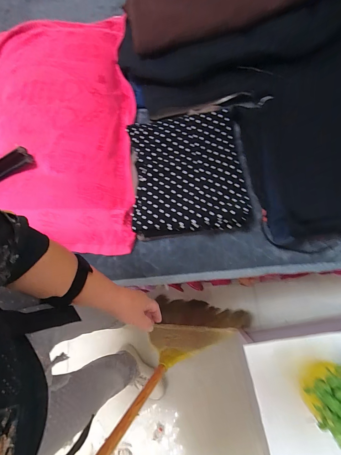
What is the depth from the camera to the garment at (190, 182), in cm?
58.2
